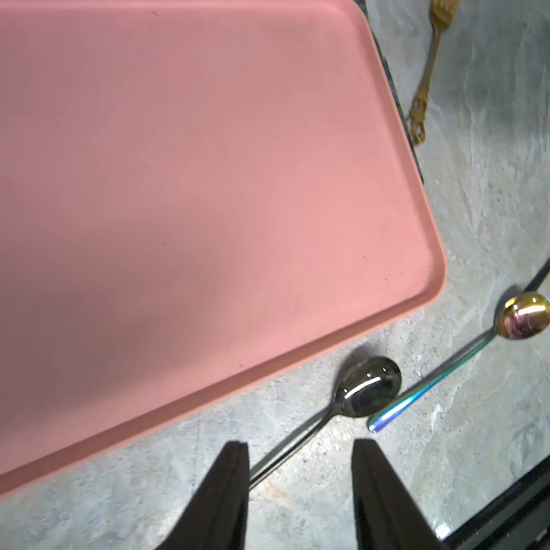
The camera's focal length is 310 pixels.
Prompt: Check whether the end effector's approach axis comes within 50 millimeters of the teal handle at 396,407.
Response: nope

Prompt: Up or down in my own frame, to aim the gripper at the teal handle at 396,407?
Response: down

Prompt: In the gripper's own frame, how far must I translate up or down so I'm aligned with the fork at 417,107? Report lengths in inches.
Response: up 3.6 inches

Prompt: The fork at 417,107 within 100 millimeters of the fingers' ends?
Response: nope

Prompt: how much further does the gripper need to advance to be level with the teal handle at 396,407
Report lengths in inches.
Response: about 4.4 inches

